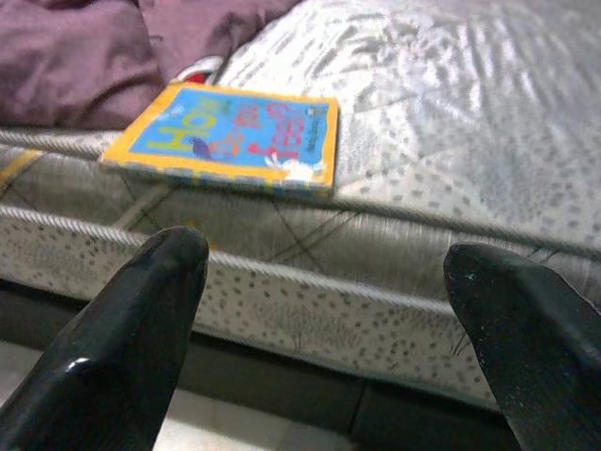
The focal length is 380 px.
- camera range to the spot at pixel [306, 33]: 608 mm
- sensor-to-spot at pixel [32, 296] distance: 502 mm
- the spot at pixel [220, 113] range from camera: 389 mm
- viewer distance to the spot at pixel [558, 257]: 279 mm
